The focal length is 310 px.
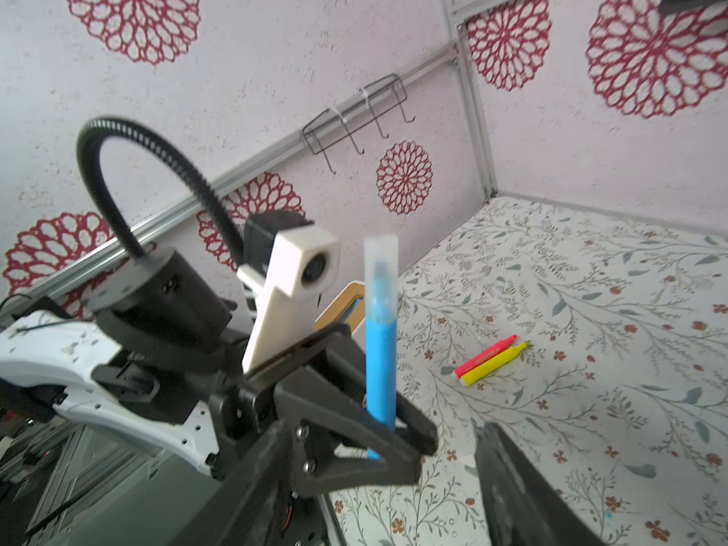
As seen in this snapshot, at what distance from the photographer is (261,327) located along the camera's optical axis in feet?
0.577

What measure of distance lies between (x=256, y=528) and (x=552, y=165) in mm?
817

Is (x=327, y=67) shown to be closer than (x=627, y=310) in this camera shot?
No

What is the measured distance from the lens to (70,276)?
535 millimetres

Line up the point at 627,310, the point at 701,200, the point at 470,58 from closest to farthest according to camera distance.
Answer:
the point at 627,310 < the point at 701,200 < the point at 470,58

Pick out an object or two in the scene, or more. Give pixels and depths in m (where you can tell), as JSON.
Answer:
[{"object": "yellow pen", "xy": [495, 366], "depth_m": 0.468}, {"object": "clear pen cap", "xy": [381, 265]}]

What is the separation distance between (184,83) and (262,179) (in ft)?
0.602

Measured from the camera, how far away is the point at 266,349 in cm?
18.9

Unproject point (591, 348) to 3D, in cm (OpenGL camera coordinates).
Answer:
(33.3, -10.3, -42.5)

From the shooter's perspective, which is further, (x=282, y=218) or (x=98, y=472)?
(x=98, y=472)

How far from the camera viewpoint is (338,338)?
0.666ft

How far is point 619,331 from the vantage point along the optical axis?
423mm

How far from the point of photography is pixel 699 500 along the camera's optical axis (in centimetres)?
28.0

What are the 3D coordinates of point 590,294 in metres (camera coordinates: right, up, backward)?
(0.381, -0.033, -0.486)

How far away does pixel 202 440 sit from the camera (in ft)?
1.263

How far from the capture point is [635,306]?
1.432ft

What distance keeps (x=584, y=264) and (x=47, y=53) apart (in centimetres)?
89.4

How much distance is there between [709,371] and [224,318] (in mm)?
538
